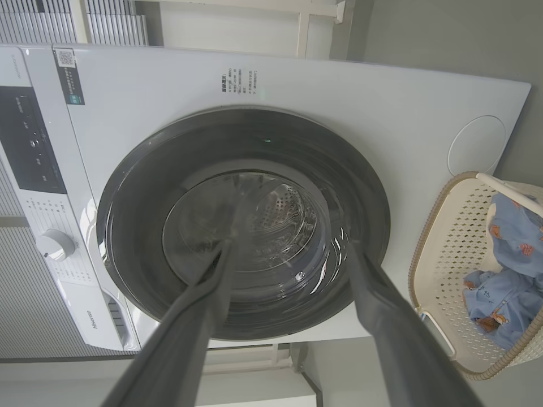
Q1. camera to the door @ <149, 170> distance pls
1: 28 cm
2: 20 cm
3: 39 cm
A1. 3

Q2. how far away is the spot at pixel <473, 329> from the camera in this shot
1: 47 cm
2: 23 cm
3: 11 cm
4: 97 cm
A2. 1

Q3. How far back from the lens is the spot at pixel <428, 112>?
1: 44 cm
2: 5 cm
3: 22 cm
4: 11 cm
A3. 1

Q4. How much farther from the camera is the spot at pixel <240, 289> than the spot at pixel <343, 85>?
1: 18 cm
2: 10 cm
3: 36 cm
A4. 1

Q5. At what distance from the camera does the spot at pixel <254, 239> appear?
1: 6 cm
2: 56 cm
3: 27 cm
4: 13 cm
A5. 2

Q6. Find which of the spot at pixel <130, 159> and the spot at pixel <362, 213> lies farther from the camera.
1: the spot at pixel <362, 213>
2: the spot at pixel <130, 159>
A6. 1

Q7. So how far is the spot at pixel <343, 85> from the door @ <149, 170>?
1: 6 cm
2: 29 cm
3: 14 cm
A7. 2

